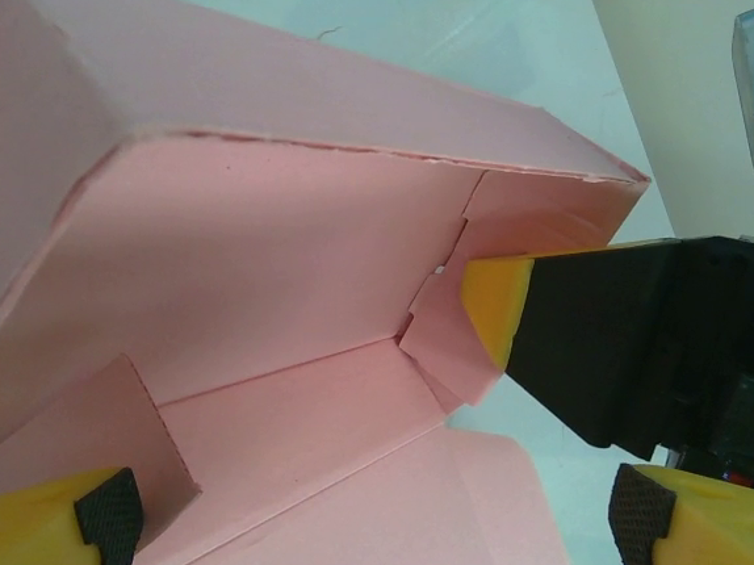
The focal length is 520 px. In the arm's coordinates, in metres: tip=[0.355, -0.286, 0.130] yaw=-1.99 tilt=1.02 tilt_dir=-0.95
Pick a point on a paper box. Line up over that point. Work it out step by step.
Paper box: at (294, 291)
Spot straight below the gripper: (225, 496)
Error right in the image ≈ 0.005 m
Error up in the image ≈ 0.054 m
Image right, in the arm's axes = (cos(yaw), sin(yaw)) = (cos(-1.99), sin(-1.99)) = (-0.407, -0.913)
Image up, in the arm's axes = (-sin(yaw), cos(yaw)) = (0.913, -0.407)
Move = error right * image right + error up * image up = 0.005 * (-0.407, -0.913) + 0.054 * (0.913, -0.407) = (0.047, -0.027) m
New position = tip + move = (0.355, -0.286) + (0.047, -0.027) = (0.402, -0.313) m
Length of the move = sqrt(0.047^2 + (-0.027)^2) = 0.054 m
Already lined up (within 0.02 m)? 0.054 >= 0.02, so no
